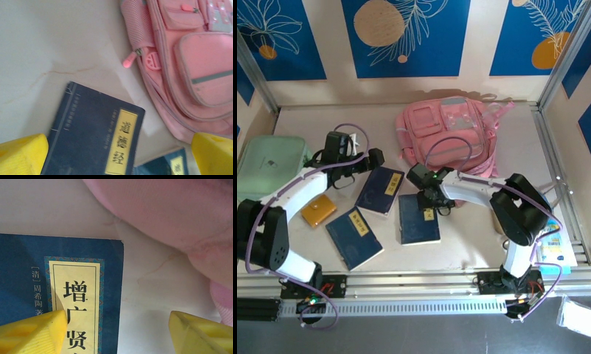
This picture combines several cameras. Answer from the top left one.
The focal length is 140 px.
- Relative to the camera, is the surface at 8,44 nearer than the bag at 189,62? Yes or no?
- yes
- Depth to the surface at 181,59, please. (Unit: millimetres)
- Approximately 245 mm.
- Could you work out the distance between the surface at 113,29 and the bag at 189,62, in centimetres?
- Just about 14.5 cm.
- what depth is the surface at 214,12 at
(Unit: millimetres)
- The depth is 324 mm.
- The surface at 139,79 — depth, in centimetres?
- Close to 26.6 cm.
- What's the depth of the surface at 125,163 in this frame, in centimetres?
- Maybe 21.1 cm.
